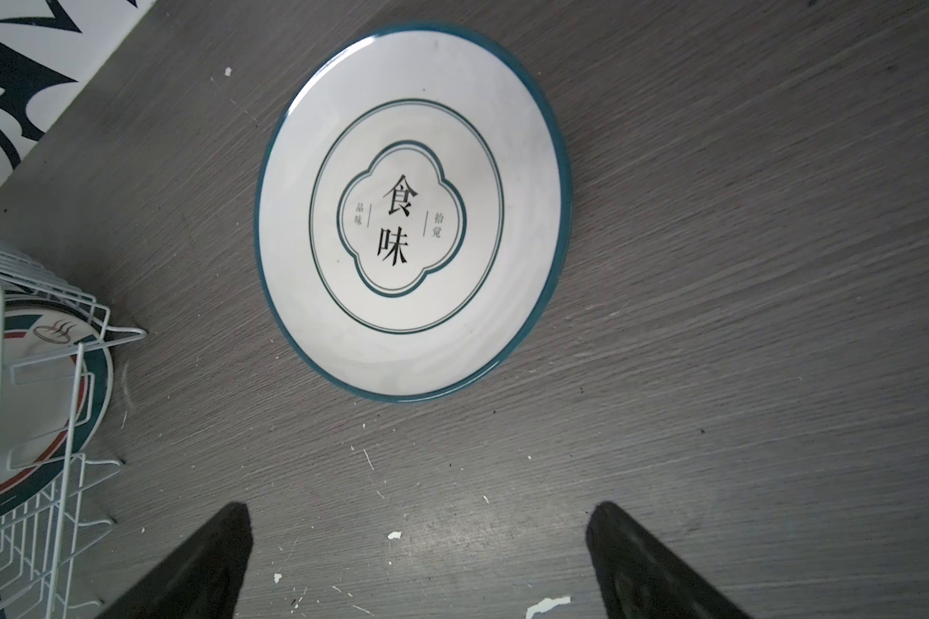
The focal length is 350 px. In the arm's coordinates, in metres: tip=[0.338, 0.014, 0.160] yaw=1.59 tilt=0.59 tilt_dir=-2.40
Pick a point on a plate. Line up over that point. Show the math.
Plate: at (415, 198)
Where the gripper would land: (521, 393)
Gap right in the image ≈ -0.064 m
Gap up in the image ≈ 0.117 m
Image right, in the arm's axes = (cos(yaw), sin(yaw)) = (cos(1.59), sin(1.59)) = (-0.019, 1.000)
Image up, in the arm's axes = (-sin(yaw), cos(yaw)) = (-1.000, -0.019)
Move = gap right × image right + gap up × image up = -0.064 × (-0.019, 1.000) + 0.117 × (-1.000, -0.019) = (-0.116, -0.066) m
Target = tip + move = (0.338, 0.014) + (-0.116, -0.066) = (0.222, -0.052) m
Length of the move = √((-0.116)² + (-0.066)²) = 0.133 m
Lined up before moving (within 0.02 m)? 0.133 ≥ 0.02, so no
